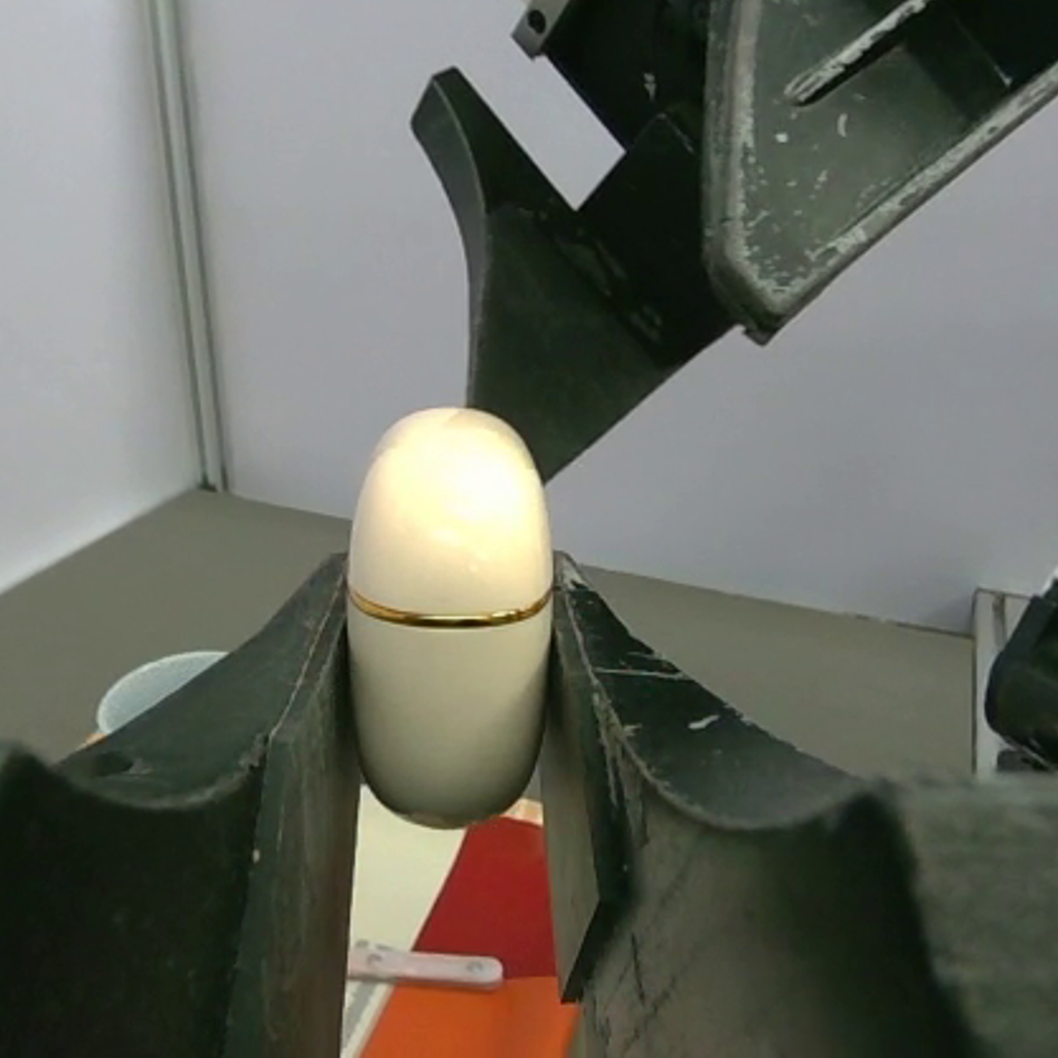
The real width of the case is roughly 0.9 in.
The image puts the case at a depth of 4.1 in.
